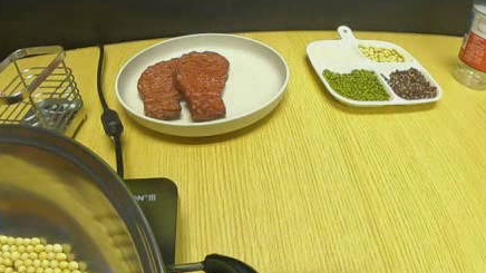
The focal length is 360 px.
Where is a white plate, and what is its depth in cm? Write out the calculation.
Position in the image: (255, 89)
Edge pixels: (115, 85), (287, 85)
Size in the image = 287 - 115 = 172 px
True size ≈ 20.7 cm
Distance = focal length × true size / size in the image = 360 × 20.7 / 172 = 43.3 cm
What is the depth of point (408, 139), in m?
0.348
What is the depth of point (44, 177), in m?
0.199
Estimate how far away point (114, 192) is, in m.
0.157
